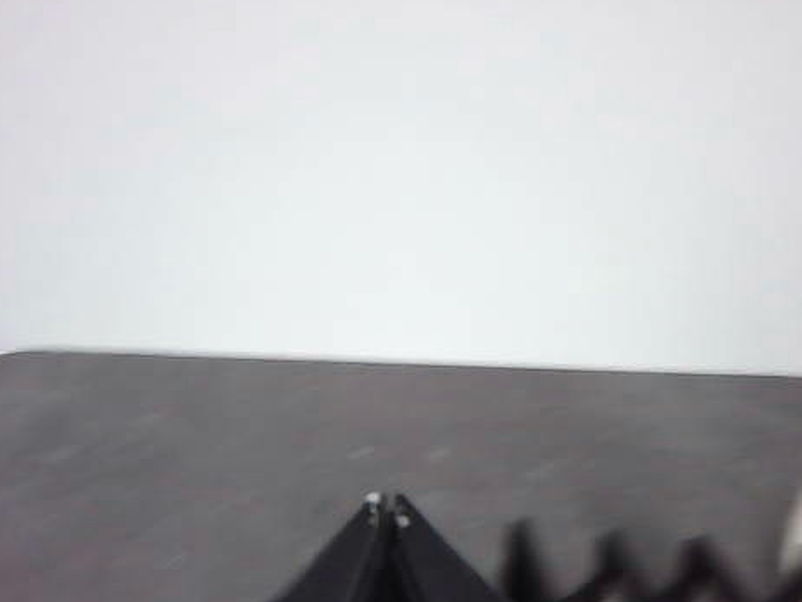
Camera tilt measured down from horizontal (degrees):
19
